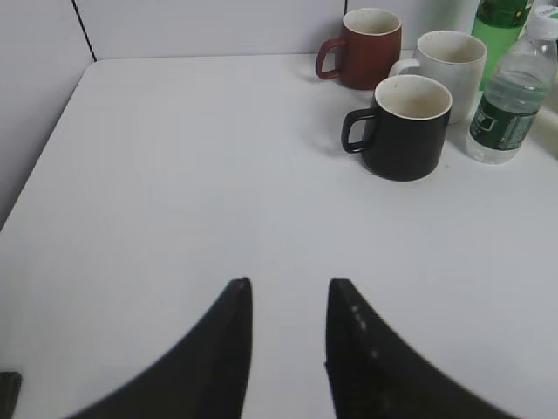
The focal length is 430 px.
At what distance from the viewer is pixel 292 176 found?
497 mm

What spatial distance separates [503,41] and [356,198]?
29.2cm

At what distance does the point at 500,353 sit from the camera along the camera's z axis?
0.353 metres

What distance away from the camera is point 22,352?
356mm

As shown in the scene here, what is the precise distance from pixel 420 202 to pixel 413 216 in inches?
0.90

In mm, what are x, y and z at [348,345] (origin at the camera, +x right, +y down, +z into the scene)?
(15, 32, 91)

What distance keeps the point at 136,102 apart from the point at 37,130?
0.436 ft

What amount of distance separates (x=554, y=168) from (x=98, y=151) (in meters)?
0.543

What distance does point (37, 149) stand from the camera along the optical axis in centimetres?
58.1

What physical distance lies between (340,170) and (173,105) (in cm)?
25.8

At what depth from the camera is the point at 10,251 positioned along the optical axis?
42.6 cm

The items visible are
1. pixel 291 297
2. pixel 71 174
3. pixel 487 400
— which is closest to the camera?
pixel 487 400

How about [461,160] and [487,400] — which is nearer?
[487,400]

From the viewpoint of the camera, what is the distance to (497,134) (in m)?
0.473

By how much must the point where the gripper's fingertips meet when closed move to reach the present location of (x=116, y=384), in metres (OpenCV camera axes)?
(-0.130, 0.113, 0.219)

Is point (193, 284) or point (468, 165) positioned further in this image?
point (468, 165)

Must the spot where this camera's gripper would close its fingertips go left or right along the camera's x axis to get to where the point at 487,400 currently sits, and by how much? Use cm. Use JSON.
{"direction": "right", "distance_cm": 15.6}

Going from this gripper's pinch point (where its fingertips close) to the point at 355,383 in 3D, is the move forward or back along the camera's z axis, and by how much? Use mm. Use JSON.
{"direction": "back", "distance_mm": 36}

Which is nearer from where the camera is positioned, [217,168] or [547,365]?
[547,365]

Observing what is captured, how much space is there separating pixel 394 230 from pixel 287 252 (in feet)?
0.372

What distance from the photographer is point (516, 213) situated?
1.493 feet

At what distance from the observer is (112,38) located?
666 mm

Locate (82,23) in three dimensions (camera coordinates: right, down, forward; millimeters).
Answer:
(-294, -257, 647)

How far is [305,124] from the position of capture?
56.4 cm

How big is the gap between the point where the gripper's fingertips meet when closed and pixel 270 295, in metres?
0.277

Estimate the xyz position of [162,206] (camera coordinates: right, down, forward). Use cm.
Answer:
(-12.7, 1.3, 46.7)

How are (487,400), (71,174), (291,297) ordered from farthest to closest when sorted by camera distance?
(71,174)
(291,297)
(487,400)
